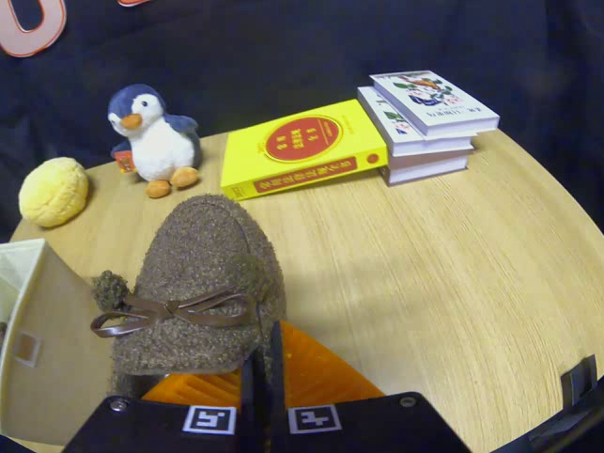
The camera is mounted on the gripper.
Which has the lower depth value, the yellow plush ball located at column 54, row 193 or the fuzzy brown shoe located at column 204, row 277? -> The fuzzy brown shoe.
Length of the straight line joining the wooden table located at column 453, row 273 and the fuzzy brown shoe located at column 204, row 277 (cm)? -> 31.5cm.
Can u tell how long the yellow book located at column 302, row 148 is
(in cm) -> 26.1cm.
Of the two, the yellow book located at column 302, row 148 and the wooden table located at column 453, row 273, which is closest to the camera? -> The wooden table.
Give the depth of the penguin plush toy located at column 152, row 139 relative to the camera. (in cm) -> 50.6cm.
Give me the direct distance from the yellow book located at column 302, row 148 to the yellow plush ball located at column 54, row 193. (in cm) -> 47.3cm.
